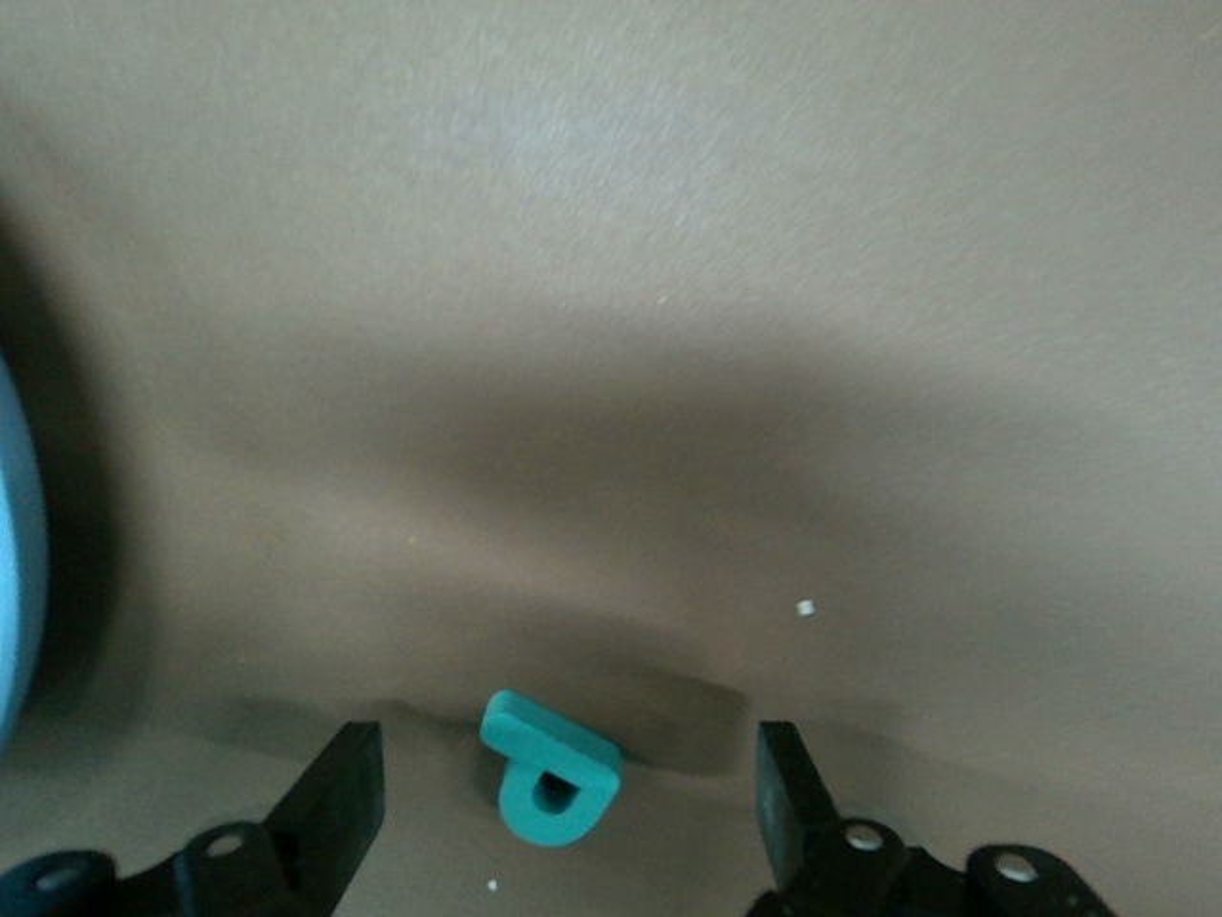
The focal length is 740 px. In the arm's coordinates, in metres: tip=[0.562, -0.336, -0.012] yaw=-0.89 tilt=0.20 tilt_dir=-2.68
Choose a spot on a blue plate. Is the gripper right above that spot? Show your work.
Blue plate: pixel (23, 520)
Spot straight below the gripper: (570, 746)
Offset right in the image ~ -0.086 m
Offset up in the image ~ 0.063 m
Image right, in the arm's axes = (cos(yaw), sin(yaw)) = (cos(-0.89), sin(-0.89)) = (0.629, -0.777)
Image up, in the arm's axes = (-sin(yaw), cos(yaw)) = (0.777, 0.629)
Move = offset right * image right + offset up * image up = -0.086 * (0.629, -0.777) + 0.063 * (0.777, 0.629) = (-0.005, 0.106) m
Target = tip + move = (0.562, -0.336) + (-0.005, 0.106) = (0.557, -0.230) m
Length of the move = sqrt((-0.005)**2 + 0.106**2) = 0.106 m
Lined up (within 0.02 m)? 0.106 >= 0.02, so no
